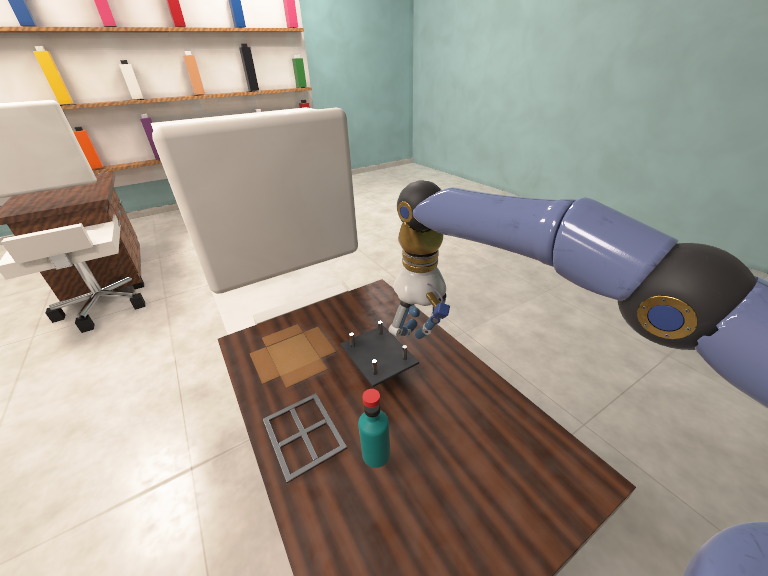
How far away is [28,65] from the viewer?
10.270 ft

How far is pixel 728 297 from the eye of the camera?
0.265m

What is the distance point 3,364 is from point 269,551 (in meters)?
2.159

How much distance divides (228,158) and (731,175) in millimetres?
3526

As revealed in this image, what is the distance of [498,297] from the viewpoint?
2484 millimetres

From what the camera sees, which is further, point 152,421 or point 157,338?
point 157,338

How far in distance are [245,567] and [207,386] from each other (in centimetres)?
95.3

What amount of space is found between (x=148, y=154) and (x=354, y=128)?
8.810 feet

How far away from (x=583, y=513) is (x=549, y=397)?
3.967 ft

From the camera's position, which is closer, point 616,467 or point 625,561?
point 625,561

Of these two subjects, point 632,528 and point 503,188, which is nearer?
point 632,528

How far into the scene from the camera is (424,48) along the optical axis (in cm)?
484.0

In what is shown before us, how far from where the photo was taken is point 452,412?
2.720 ft

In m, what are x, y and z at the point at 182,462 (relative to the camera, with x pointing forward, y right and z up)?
(1.526, -0.899, -0.778)

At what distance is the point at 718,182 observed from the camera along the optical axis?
2.679 metres

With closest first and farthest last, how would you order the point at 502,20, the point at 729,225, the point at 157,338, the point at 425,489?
the point at 425,489
the point at 157,338
the point at 729,225
the point at 502,20

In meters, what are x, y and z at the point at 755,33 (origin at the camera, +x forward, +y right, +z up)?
(2.289, 2.486, 1.703)

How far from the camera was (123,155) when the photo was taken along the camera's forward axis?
3771 mm

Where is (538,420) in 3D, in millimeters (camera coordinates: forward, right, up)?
(802, 362, -311)

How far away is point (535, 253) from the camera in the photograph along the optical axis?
0.371 meters

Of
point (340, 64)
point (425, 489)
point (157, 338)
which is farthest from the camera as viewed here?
point (340, 64)

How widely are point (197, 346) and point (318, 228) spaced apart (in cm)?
145.7

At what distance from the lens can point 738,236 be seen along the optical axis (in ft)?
8.795
